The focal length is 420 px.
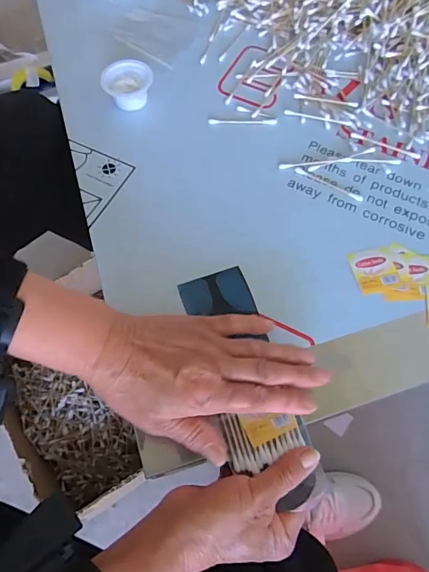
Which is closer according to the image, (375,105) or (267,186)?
(267,186)

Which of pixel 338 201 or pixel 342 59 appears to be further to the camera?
pixel 342 59

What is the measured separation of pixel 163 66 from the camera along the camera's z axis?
487 mm

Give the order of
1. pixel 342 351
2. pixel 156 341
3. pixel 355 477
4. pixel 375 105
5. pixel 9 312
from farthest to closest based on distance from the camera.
1. pixel 355 477
2. pixel 375 105
3. pixel 342 351
4. pixel 156 341
5. pixel 9 312

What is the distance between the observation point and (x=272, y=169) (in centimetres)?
42.8

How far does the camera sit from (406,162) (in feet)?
1.42

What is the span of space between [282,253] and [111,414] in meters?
0.45

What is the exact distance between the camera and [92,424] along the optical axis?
0.68 meters

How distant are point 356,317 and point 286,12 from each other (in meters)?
0.38

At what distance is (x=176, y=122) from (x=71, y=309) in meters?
0.27

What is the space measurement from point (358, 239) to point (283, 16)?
0.991 ft

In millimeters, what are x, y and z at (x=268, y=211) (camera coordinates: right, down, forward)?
(54, -74, 413)

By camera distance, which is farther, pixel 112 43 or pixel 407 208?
pixel 112 43

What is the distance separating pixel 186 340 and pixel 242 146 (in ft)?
0.78

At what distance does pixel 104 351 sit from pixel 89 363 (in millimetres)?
13

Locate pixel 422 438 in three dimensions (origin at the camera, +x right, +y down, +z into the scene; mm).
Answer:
(365, 268, 731)

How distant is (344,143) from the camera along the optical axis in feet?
1.46

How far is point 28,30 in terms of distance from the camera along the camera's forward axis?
118.4cm

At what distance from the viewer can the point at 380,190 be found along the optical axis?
418 mm

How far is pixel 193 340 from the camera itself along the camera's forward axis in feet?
1.00

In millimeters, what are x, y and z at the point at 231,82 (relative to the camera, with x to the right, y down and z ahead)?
(19, -234, 480)

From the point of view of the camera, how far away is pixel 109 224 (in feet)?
1.32

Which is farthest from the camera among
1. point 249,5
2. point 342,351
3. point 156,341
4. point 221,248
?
point 249,5
